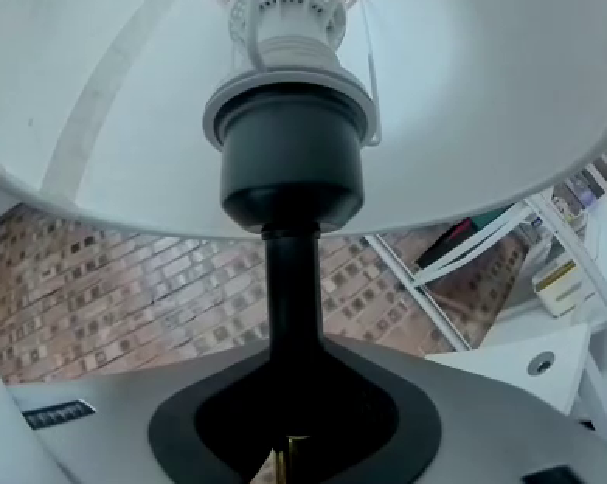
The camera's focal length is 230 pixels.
Which would the camera see as farther away: the spot at (241, 92) or the spot at (356, 283)?
=> The spot at (356, 283), it's more distant.
Which would the camera see as farther away: the spot at (124, 368) or the spot at (298, 115)?
=> The spot at (124, 368), it's more distant.
Which would the camera see as farther away: the spot at (280, 72) or the spot at (461, 311)?
=> The spot at (461, 311), it's more distant.
Range to the spot at (423, 338) (centimetres)?
=> Its depth is about 96.1 cm.
Say how far the spot at (423, 338) is from the spot at (241, 92). Use centimetres.
=> It's about 115.7 cm.
How far does the spot at (124, 368) sit from the spot at (298, 115) (centimetres)?
=> Straight line: 109.0 cm.
